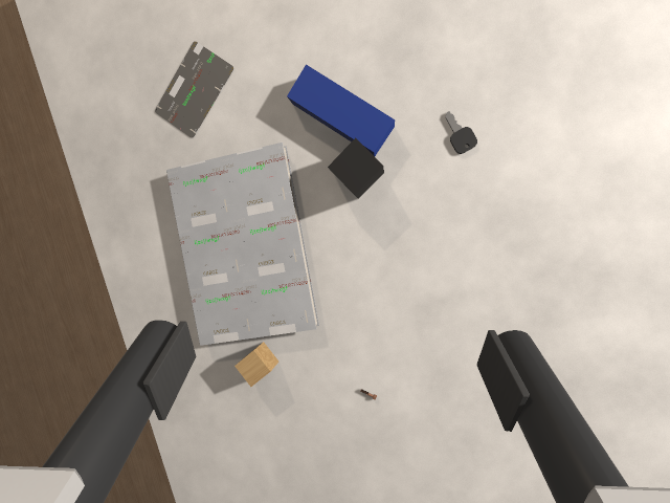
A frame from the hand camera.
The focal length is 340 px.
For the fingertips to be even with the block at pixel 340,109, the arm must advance 0.253 metres.
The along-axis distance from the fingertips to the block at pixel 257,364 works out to 0.144 metres.
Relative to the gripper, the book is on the left.
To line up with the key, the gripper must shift right.
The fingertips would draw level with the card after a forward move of 0.305 metres.
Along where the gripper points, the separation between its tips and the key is 0.244 metres.
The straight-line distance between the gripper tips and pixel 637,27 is 0.385 metres.
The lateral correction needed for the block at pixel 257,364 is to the left.
